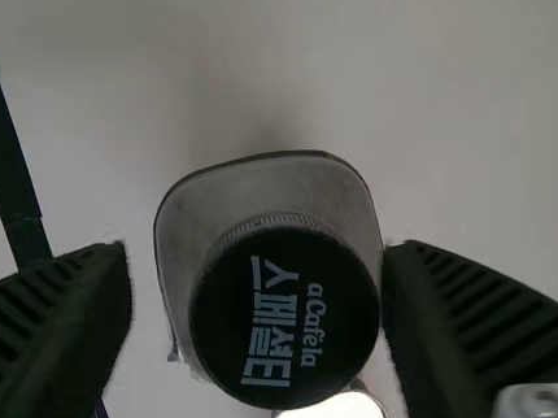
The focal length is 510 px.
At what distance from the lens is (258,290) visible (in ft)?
0.332

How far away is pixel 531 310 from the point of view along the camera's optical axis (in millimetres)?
85

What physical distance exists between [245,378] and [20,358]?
0.043m

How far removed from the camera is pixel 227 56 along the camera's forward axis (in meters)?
0.256

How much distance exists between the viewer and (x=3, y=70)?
0.251 m

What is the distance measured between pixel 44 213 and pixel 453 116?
21.5cm

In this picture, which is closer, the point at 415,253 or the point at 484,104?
the point at 415,253

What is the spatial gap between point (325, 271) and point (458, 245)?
192mm

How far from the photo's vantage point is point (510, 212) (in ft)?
0.891

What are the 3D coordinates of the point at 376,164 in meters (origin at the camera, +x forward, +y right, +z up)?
(0.265, 0.051, 0.023)

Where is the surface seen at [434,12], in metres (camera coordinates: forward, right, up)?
(0.259, 0.079, 0.100)

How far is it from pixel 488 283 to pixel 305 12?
198 millimetres

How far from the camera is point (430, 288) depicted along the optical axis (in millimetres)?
95

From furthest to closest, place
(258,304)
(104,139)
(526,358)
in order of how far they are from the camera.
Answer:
(104,139) > (258,304) > (526,358)

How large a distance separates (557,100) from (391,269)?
0.216 metres

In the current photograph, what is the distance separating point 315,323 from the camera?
0.102 m

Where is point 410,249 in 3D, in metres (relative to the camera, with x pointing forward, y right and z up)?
(0.109, 0.028, -0.009)

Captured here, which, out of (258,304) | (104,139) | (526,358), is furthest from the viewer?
(104,139)

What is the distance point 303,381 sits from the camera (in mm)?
103

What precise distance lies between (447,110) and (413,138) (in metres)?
0.023

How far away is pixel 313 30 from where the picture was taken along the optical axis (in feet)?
0.842

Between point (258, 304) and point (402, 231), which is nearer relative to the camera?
point (258, 304)

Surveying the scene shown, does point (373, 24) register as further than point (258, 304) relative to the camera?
Yes
